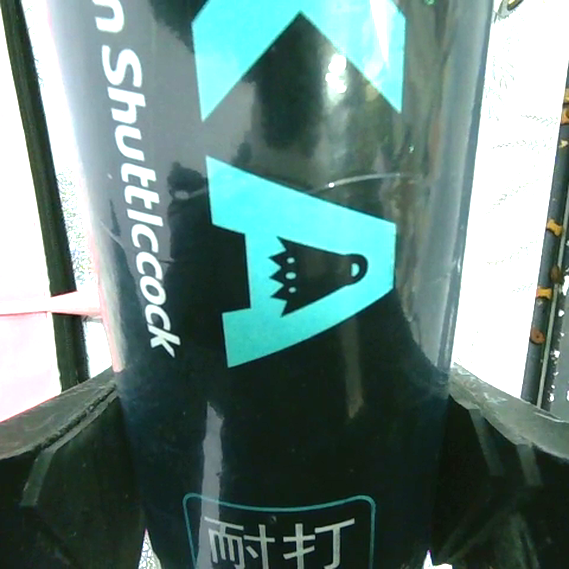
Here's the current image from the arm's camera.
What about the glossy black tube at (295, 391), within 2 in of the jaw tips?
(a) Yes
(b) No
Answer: (b) No
